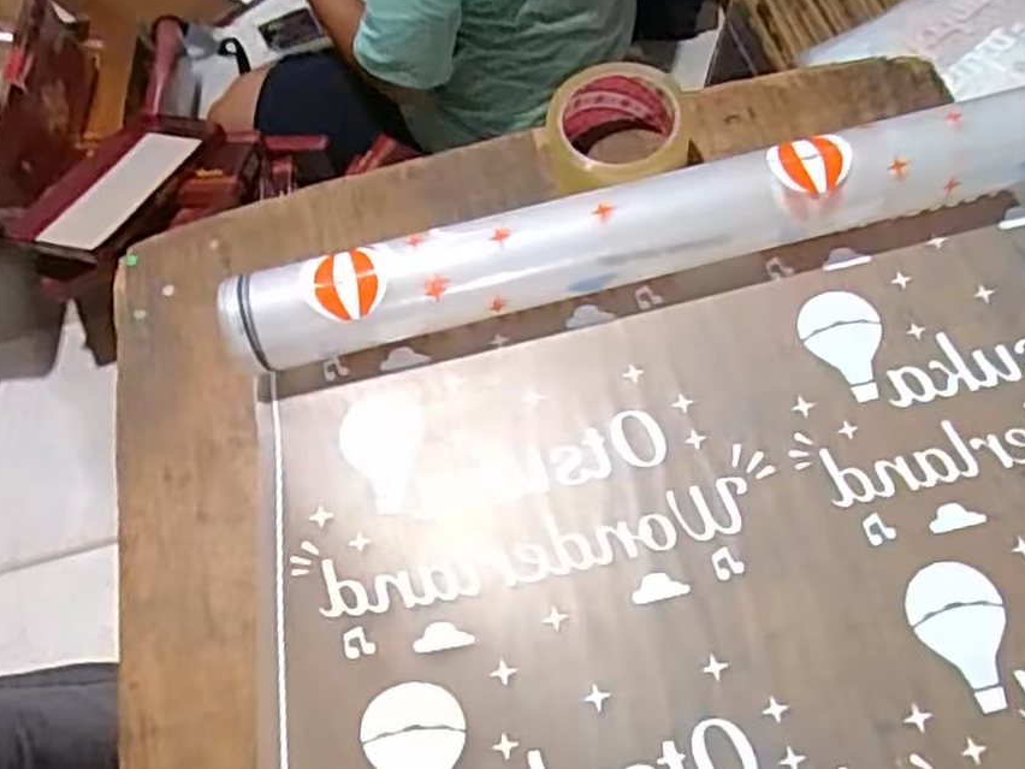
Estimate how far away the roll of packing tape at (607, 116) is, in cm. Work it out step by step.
Edges: (534, 142), (683, 107)
Actual size ≈ 10.4 cm
Size in pixels = √((683 − 534)² + (142 − 107)²) = 153 px
Focal length ≈ 900 px
Distance from the camera = focal length × actual size / size in pixels = 900 × 10.4 / 153 = 61.2 cm
